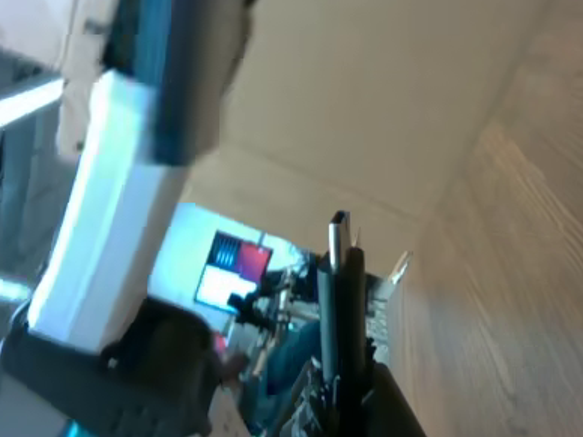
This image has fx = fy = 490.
[request] Find the distance between the spot at pixel x=319, y=158 and the camera.
[reply] Roughly 887mm.
[request] Find the distance between the spot at pixel x=456, y=143 and the camera.
[reply] Roughly 821mm.
[request] Find the distance between the spot at pixel x=254, y=144 and the camera.
[reply] Roughly 897mm.
[request] Find the distance between the spot at pixel x=457, y=305 and the camera.
[reply] Roughly 645mm.
[request] Find the distance between the spot at pixel x=260, y=36 and the camera.
[reply] Roughly 809mm.
